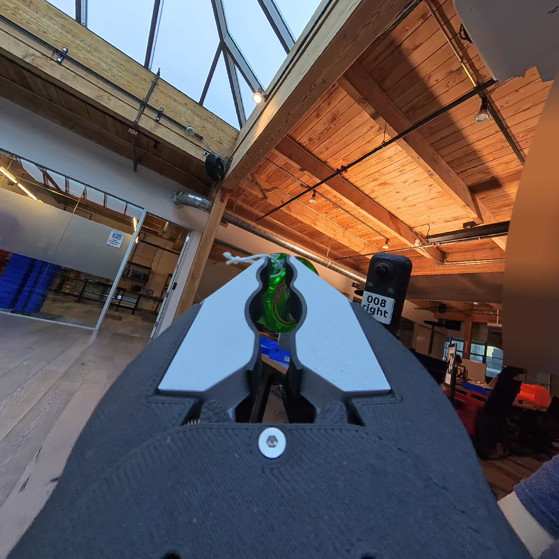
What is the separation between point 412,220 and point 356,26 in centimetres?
353.3

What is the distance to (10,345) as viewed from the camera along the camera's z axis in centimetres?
241.6

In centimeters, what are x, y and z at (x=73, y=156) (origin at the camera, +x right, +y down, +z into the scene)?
(-356.3, -213.0, 405.1)

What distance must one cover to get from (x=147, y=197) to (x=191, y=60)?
7.730ft

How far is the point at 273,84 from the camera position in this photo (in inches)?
113.24

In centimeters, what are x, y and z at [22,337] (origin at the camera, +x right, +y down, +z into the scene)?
(-305.0, 68.6, 278.4)

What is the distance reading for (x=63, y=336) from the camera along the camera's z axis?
10.584 feet

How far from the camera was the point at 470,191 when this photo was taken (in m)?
3.326

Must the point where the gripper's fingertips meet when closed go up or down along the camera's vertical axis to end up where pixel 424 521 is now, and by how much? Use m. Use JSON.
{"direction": "down", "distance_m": 0.056}

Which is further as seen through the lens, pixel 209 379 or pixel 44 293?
pixel 44 293

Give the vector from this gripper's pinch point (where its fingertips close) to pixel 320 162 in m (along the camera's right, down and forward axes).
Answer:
(0.630, -1.767, 3.404)

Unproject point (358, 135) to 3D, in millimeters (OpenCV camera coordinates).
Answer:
(994, -1818, 2961)

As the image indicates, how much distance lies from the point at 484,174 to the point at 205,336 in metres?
4.179

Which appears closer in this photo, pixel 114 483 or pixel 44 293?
pixel 114 483

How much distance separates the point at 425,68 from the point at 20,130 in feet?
18.741

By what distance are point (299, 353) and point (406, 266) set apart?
8.96 inches

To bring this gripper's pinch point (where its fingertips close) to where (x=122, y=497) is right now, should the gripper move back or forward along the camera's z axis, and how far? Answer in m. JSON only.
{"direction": "back", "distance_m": 0.110}

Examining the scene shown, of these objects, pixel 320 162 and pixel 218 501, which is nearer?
pixel 218 501

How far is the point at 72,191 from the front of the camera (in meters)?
4.164

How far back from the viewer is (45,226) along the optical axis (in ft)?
12.825

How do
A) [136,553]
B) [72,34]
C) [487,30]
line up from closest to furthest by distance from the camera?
[136,553] → [487,30] → [72,34]

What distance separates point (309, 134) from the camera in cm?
316.2

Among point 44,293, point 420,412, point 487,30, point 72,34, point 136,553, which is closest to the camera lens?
point 136,553

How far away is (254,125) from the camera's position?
3069 millimetres

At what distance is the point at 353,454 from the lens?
0.048 meters

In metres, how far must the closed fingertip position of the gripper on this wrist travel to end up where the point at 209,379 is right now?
0.098

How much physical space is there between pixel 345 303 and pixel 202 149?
4.532 m
